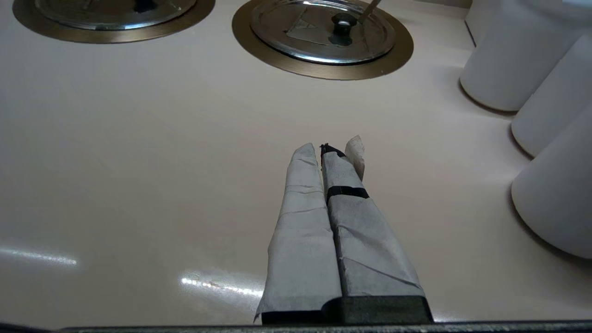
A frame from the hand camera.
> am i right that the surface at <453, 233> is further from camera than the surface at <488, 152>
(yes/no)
no
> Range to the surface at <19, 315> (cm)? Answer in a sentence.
Its depth is about 19.8 centimetres.
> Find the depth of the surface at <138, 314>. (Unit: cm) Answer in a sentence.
I'd estimate 20.4 centimetres.
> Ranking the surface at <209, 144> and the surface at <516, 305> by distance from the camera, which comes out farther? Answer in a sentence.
The surface at <209, 144> is deeper.
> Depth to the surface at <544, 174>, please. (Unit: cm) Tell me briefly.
Roughly 26.8 centimetres from the viewpoint.
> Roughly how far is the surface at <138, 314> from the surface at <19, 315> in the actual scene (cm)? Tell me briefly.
Approximately 7.5 centimetres.
